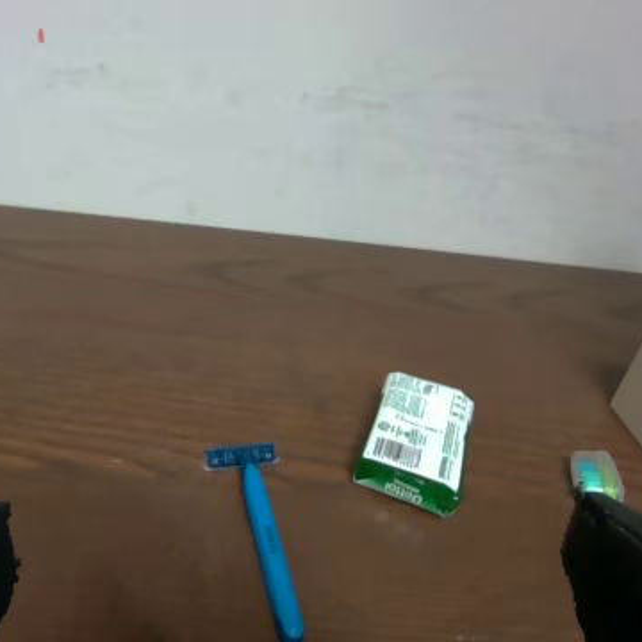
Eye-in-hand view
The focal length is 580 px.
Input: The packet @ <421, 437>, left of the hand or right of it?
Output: Right
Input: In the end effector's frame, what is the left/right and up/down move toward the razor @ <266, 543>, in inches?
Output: Left 0.2 inches; down 5.6 inches
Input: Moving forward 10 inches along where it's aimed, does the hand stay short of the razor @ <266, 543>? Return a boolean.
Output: False
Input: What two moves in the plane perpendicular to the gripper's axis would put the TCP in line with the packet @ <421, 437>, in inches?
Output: Right 3.2 inches; down 5.2 inches
